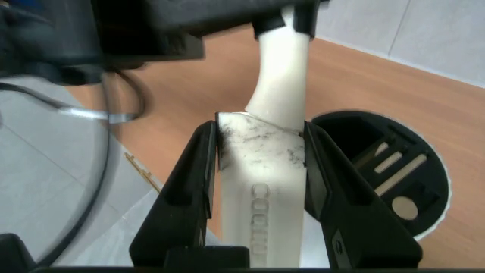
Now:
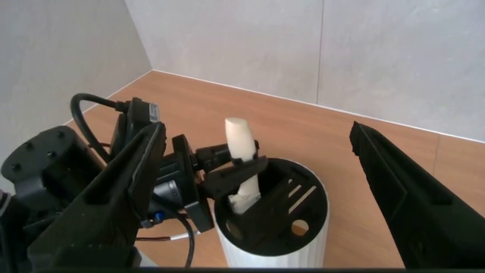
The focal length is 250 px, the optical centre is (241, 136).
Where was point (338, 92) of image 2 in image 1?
[423, 42]
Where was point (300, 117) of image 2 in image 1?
[364, 70]
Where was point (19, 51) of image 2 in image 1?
out of view
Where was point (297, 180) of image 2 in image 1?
[395, 143]
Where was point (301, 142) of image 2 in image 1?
[363, 98]
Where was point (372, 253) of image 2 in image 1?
[445, 239]
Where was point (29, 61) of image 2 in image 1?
out of view
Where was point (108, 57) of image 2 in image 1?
out of view
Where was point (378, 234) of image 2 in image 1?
[455, 219]
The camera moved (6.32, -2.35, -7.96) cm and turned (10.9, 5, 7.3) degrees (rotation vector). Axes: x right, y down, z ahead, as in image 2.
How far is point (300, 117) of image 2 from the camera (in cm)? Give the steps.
Same point in image 1: (364, 70)
Lens distortion: small
Without the rotation = (364, 70) rotated by (-10.9, -5, -7.3) degrees = (329, 108)
Parallax in x = 329 - 300 = 29 px
Pixels from centre = 329 - 241 = 88 px
Depth = (focal length × move right - pixels from centre × move ahead) / parallax = (250 × 6.32 - 88 × (-7.96)) / 29 = (1580 - (-700.48)) / 29 = 2280.48 / 29 = 78.6 cm
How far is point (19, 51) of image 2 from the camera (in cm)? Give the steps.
Same point in image 1: out of view, so can't triangulate
Estimated depth ≈ 76.1 cm
